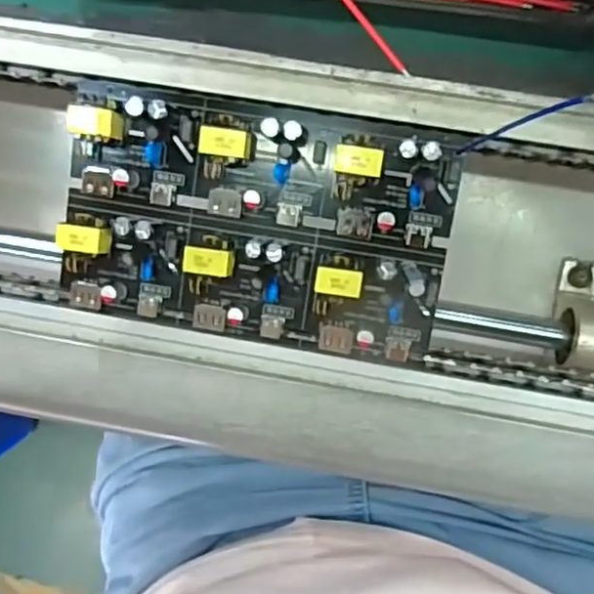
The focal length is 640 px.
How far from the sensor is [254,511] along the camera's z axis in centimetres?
39.4

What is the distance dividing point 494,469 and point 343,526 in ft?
0.450

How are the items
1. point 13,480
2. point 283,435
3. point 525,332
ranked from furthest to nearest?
1. point 13,480
2. point 525,332
3. point 283,435

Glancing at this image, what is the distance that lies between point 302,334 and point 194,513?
19.6 centimetres

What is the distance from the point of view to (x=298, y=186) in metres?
0.257

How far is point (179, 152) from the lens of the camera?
262mm

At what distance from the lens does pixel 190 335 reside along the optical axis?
268 mm

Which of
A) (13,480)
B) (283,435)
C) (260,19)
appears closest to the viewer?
(260,19)

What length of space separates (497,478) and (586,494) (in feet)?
0.119

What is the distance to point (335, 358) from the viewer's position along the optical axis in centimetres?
25.9

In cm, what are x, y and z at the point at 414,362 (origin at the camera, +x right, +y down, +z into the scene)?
(4.8, 2.7, 26.1)

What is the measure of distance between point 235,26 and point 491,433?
0.184m

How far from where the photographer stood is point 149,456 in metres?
0.444

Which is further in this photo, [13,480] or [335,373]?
[13,480]

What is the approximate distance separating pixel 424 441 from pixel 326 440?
0.039 m

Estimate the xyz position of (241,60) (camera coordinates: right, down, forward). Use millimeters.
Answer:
(-21, -88, 241)

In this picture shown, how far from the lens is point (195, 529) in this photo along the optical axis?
399mm

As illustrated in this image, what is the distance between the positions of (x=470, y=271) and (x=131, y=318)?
0.192m

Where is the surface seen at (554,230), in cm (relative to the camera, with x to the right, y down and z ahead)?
(14.0, -3.6, 34.8)

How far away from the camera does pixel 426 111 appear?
242mm

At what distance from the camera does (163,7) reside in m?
0.238

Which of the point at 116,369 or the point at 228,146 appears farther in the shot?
the point at 116,369

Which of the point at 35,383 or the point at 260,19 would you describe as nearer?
the point at 260,19
